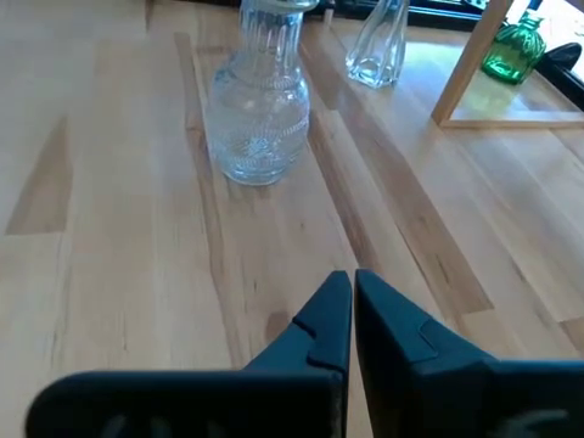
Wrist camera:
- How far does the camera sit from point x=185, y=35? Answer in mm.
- About 435 millimeters from the camera.
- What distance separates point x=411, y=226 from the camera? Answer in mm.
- 305 millimeters.
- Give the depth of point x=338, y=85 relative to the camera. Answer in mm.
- The camera is 427 millimeters from point x=338, y=85.
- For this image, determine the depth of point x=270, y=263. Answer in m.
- Estimated at 0.260 meters.
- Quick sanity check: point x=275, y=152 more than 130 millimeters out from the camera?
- Yes
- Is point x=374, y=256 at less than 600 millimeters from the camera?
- Yes
